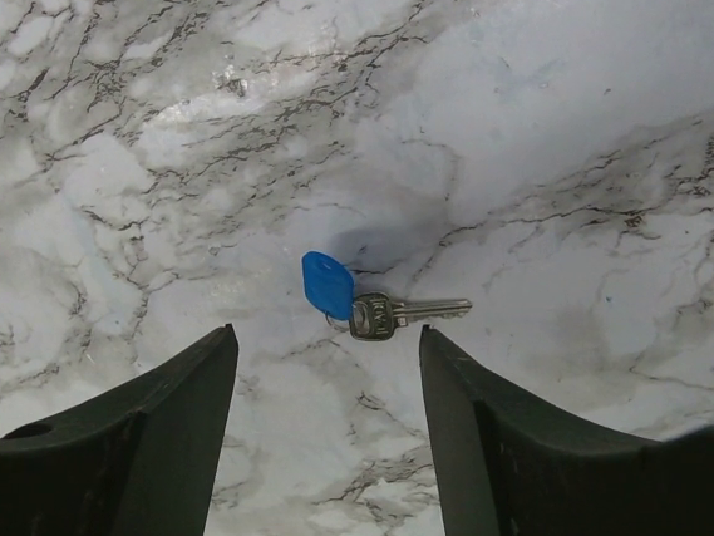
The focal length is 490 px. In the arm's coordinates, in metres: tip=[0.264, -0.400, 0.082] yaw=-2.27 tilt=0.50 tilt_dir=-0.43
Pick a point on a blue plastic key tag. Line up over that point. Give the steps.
Blue plastic key tag: at (329, 290)
Spot straight below the gripper: (347, 286)
Error right in the picture ≈ -0.007 m
Error up in the picture ≈ -0.003 m
Picture right, in the arm's axes = (cos(yaw), sin(yaw)) = (cos(-2.27), sin(-2.27)) = (-0.644, -0.765)
Picture up, in the arm's axes = (-sin(yaw), cos(yaw)) = (0.765, -0.644)
Move = error right · picture right + error up · picture up = -0.007 · (-0.644, -0.765) + (-0.003) · (0.765, -0.644) = (0.002, 0.007) m
Goal = tip + move = (0.264, -0.400) + (0.002, 0.007) = (0.266, -0.393) m
Length of the move = √(0.002² + 0.007²) = 0.007 m
Lined up already (within 0.02 m)? 0.007 < 0.02, so yes
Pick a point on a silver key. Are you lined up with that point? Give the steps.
Silver key: at (379, 315)
Spot straight below the gripper: (347, 286)
Error right in the picture ≈ 0.011 m
Error up in the picture ≈ -0.022 m
Picture right, in the arm's axes = (cos(yaw), sin(yaw)) = (cos(-2.27), sin(-2.27)) = (-0.644, -0.765)
Picture up, in the arm's axes = (-sin(yaw), cos(yaw)) = (0.765, -0.644)
Move = error right · picture right + error up · picture up = 0.011 · (-0.644, -0.765) + (-0.022) · (0.765, -0.644) = (-0.024, 0.006) m
Goal = tip + move = (0.264, -0.400) + (-0.024, 0.006) = (0.240, -0.394) m
Length of the move = √((-0.024)² + 0.006²) = 0.025 m
Lined up (within 0.02 m)? 0.025 ≥ 0.02, so no
